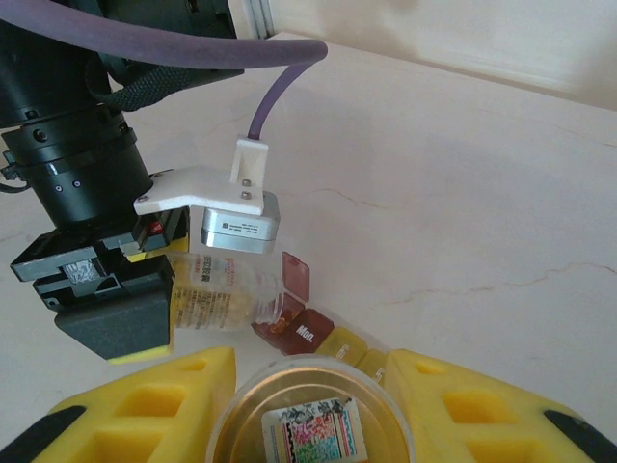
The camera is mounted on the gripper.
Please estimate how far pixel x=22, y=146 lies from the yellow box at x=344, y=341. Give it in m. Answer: approx. 0.217 m
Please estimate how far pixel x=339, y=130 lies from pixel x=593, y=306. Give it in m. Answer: approx. 0.327 m
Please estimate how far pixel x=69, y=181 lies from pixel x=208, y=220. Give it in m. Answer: approx. 0.068 m
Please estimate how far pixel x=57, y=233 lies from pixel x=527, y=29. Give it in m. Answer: approx. 0.543 m
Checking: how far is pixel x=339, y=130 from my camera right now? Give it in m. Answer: approx. 0.488 m
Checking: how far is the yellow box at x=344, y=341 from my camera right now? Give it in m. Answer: approx. 0.265 m
